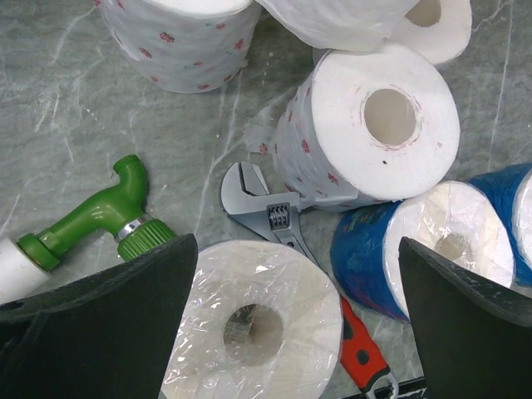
- If the wrapped roll at pixel [250, 324] were perfectly sharp in this shot, would any blur on the wrench at pixel [267, 214] come from it being behind the focus or in front of the focus?
- behind the focus
- Cropping in from just one edge, from which edge, bottom or top, would the wrapped roll at pixel [250, 324] survive longer than the wrench at pixel [267, 214]?
- top
